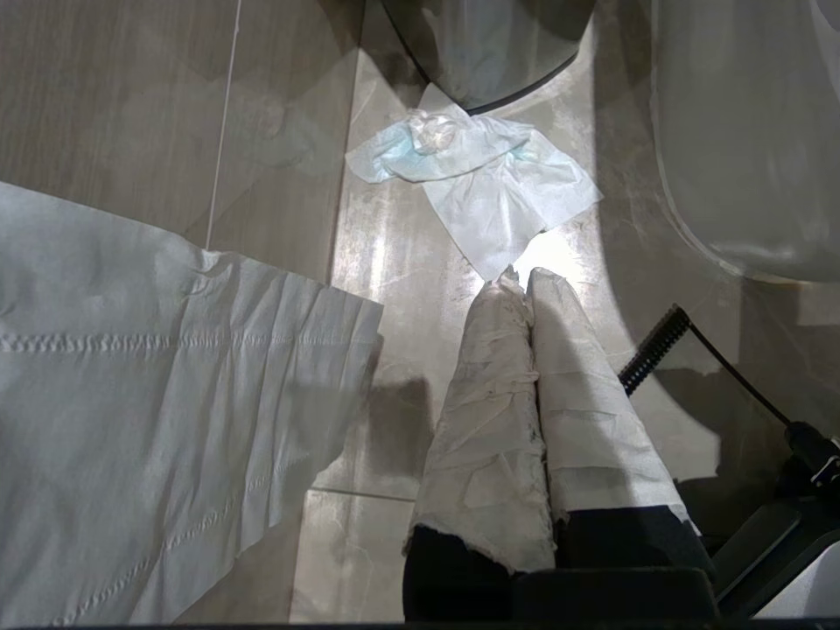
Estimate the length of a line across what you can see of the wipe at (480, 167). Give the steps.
Actual span ≈ 13.6 cm
Endpoints: (440, 218), (517, 122)
Span in the image = √((517 − 440)² + (218 − 122)²) = 123 px
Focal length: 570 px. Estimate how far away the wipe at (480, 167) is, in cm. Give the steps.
Distance = focal length × actual span ÷ span in the image = 570 × 13.6 ÷ 123 = 63.0 cm
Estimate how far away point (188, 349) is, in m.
0.139
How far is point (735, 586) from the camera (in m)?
0.399
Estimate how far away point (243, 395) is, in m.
0.176
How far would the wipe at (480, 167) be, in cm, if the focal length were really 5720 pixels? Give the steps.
Distance = focal length × actual span ÷ span in the image = 5720 × 13.6 ÷ 123 = 632.5 cm
